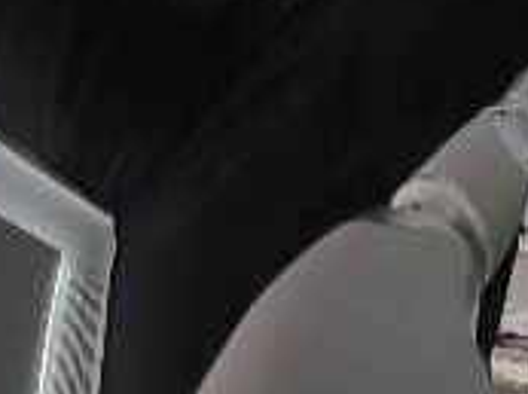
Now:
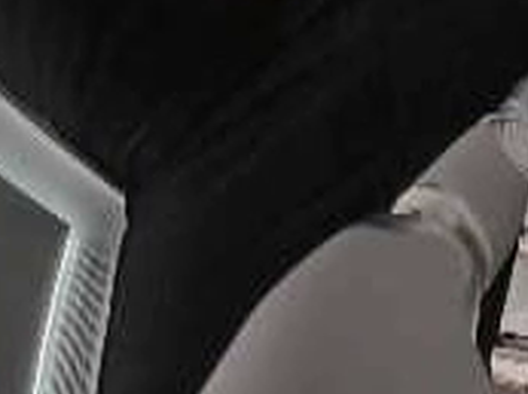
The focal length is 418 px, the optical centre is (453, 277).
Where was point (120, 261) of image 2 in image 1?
[113, 282]
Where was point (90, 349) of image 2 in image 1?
[88, 373]
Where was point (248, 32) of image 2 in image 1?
[224, 41]
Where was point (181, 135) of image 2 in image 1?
[165, 152]
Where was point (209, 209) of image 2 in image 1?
[197, 219]
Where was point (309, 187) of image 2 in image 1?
[293, 184]
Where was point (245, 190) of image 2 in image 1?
[231, 196]
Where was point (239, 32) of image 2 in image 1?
[215, 42]
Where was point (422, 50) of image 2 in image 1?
[394, 37]
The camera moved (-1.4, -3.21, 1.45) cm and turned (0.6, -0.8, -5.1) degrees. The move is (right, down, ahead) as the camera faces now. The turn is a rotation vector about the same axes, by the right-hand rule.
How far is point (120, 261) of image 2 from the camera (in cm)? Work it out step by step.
In image 1: (113, 282)
Lens distortion: too large to triangulate
Depth ≈ 133.1 cm
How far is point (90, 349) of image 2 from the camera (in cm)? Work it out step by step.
In image 1: (88, 373)
Lens distortion: too large to triangulate
Depth ≈ 121.2 cm
